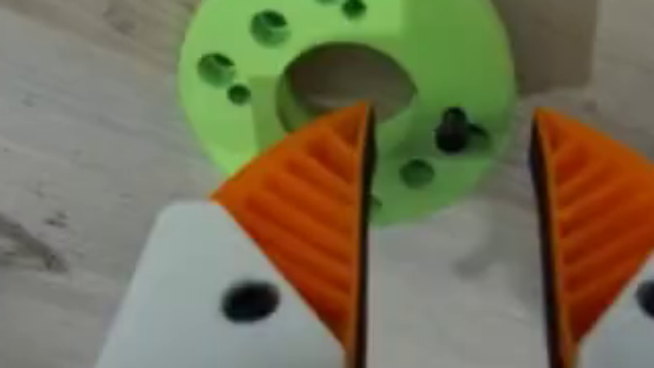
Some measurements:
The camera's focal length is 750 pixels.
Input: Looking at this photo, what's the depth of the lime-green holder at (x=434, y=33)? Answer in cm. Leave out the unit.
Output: 18.3
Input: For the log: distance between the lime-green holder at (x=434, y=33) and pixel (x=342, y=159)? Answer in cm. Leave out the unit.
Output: 4.9
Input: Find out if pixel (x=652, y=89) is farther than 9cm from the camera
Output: Yes
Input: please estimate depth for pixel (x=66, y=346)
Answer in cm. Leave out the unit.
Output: 30.5
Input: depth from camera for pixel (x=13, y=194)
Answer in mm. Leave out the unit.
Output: 260
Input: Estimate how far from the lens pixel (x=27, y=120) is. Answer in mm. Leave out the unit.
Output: 240
